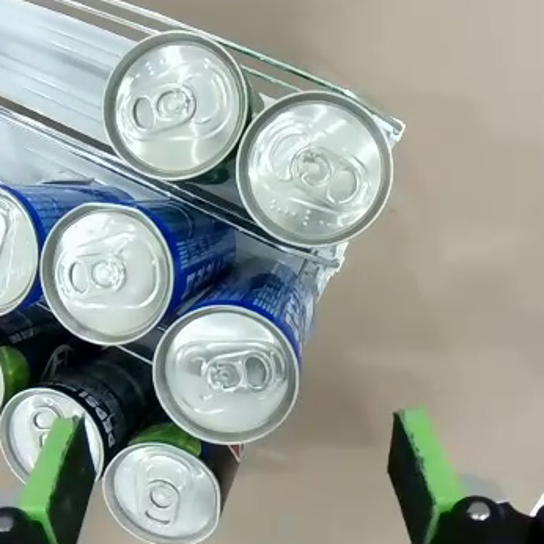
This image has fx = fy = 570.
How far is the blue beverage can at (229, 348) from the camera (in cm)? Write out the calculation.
True span ~ 4.9 cm
Opposite edges: (163, 335), (301, 363)
Span in pixels = sqrt((301 - 163)**2 + (363 - 335)**2) = 141 px
Distance = focal length * true span / span in pixels = 570 * 4.9 / 141 = 19.8 cm
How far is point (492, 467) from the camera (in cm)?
32.4
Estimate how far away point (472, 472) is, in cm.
32.6
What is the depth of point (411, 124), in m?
0.312
